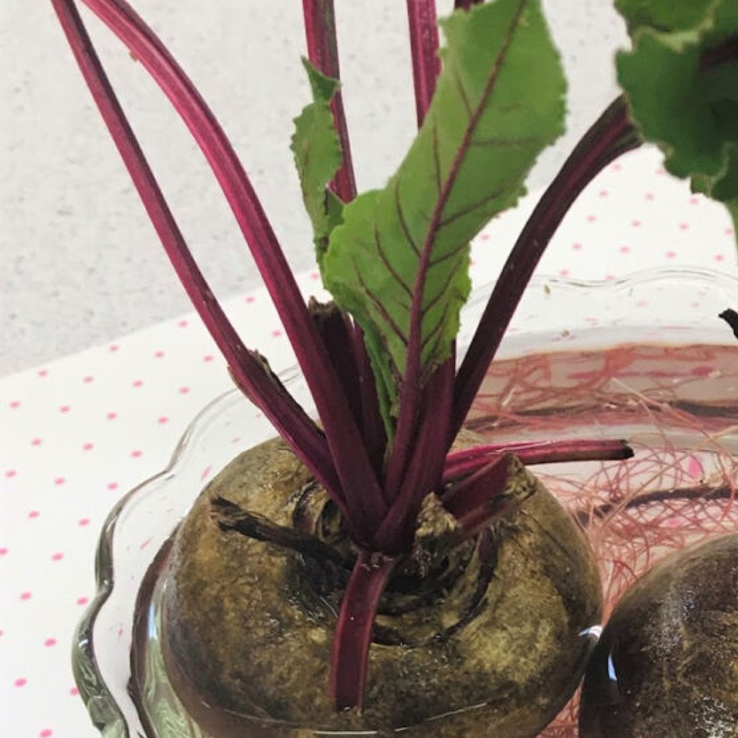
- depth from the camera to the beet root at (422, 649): 36.8 cm
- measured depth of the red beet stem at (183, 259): 35.9 cm
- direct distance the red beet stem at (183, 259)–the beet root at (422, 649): 7.8 cm
